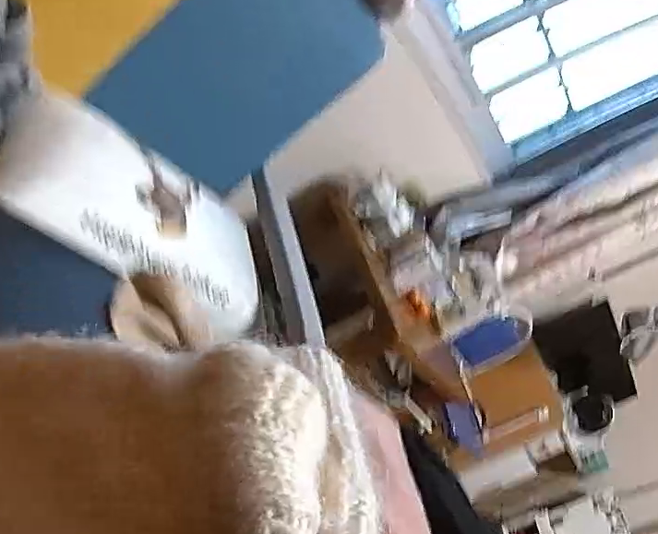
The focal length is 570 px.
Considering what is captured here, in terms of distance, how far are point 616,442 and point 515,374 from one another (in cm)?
102.9

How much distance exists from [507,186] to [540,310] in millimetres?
797

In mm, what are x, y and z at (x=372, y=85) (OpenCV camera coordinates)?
(112, -476, 1407)

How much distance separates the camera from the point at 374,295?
133.8 cm

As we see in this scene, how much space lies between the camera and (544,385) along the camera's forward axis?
2234mm

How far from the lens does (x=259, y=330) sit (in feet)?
3.099

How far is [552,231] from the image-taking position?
5.571 ft

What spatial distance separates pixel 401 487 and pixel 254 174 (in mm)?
747

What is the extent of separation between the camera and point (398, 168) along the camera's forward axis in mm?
1606

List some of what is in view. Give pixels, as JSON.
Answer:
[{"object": "sweater", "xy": [53, 524]}]

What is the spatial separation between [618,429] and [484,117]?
2.047 metres

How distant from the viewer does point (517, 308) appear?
1.917 metres

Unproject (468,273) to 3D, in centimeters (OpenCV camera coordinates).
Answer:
(40.9, 0.7, 164.5)

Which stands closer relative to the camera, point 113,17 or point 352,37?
point 113,17

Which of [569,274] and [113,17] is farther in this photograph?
[569,274]

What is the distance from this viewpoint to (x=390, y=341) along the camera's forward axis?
1.295 meters

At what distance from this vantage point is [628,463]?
8.712ft

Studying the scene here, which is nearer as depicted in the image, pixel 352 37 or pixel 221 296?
pixel 221 296
